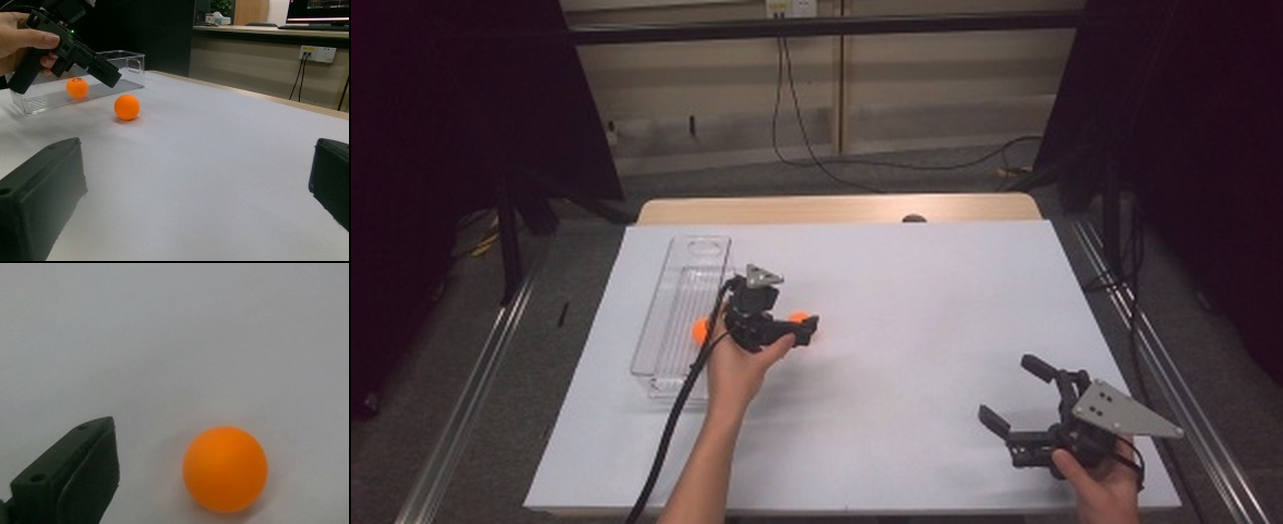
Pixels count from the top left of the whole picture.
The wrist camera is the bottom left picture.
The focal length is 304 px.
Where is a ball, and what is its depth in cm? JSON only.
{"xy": [225, 470], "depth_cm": 13.0}
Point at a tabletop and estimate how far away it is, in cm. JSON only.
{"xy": [302, 330], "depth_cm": 23.0}
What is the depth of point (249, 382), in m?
0.20
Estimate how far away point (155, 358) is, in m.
0.20
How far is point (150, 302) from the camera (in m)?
0.23
